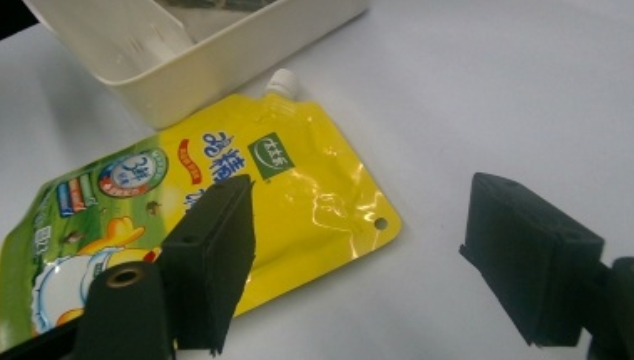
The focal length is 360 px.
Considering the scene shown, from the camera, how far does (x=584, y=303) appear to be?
66 millimetres

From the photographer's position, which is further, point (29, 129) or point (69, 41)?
point (29, 129)

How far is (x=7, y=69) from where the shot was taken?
1.168ft

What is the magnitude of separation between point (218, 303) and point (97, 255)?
5.88 inches

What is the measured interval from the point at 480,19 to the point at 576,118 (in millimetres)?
115

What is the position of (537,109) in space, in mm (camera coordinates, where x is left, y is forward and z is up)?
(-136, 217, 43)

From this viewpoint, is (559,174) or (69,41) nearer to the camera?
(559,174)

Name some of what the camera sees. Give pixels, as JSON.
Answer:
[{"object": "box", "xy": [184, 47]}]

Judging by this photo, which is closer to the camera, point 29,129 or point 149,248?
point 149,248

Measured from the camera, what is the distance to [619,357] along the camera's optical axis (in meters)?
0.055

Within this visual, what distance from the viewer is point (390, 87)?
251mm

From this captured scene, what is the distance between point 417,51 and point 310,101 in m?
0.098

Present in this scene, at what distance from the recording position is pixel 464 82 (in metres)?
0.241

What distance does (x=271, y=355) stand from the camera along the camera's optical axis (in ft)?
0.547

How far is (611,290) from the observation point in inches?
2.37

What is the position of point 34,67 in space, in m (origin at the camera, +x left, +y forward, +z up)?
(0.268, 0.350, 0.107)

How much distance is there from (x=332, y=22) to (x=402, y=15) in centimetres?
6.1

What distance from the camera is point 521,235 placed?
75 mm
